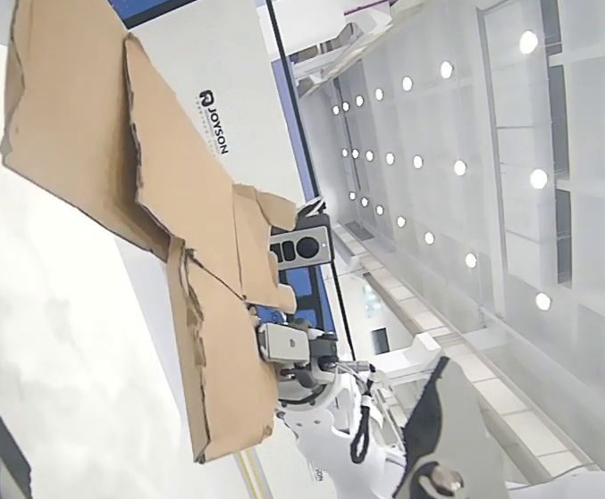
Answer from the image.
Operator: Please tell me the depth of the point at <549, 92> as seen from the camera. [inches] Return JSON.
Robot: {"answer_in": 196.7}
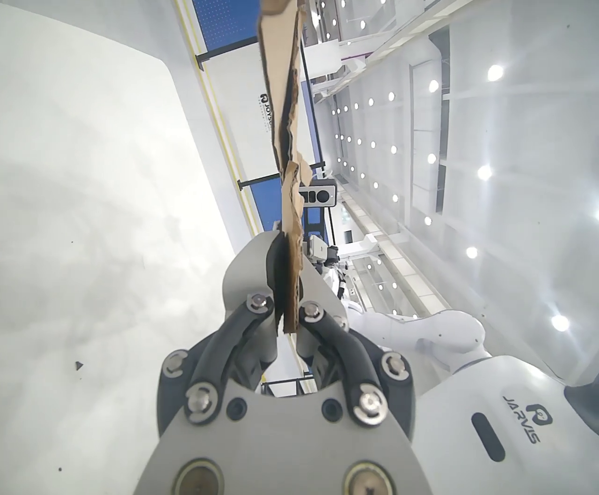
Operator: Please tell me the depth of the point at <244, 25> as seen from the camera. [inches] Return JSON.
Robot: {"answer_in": 85.5}
